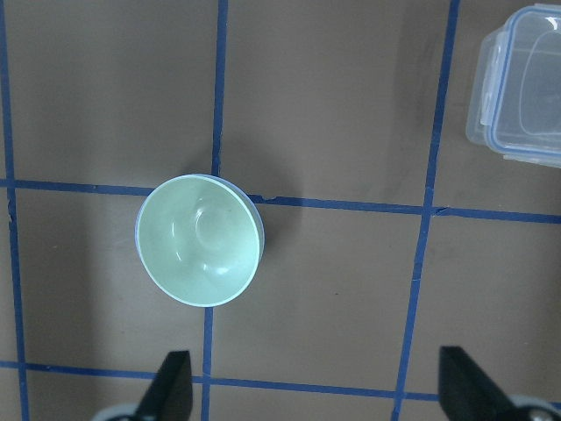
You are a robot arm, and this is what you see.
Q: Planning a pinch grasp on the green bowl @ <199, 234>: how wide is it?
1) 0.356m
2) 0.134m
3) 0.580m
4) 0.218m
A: 2
